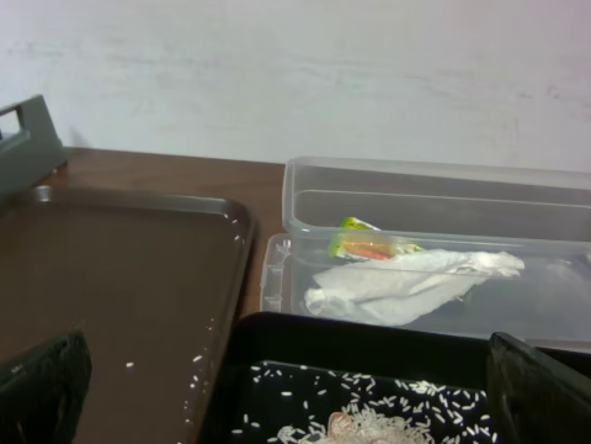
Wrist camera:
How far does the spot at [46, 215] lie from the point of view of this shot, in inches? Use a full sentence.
Along the camera's viewing axis, the spot at [46, 215] is 17.3 inches out.
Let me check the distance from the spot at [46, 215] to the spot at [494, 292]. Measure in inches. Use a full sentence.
Between the spot at [46, 215] and the spot at [494, 292], the distance is 18.5 inches.
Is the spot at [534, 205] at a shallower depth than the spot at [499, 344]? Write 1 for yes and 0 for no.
0
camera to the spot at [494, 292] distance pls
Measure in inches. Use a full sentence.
Seen from the camera, the spot at [494, 292] lies at a depth of 13.9 inches.
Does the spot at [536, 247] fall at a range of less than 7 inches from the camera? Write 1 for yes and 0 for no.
0
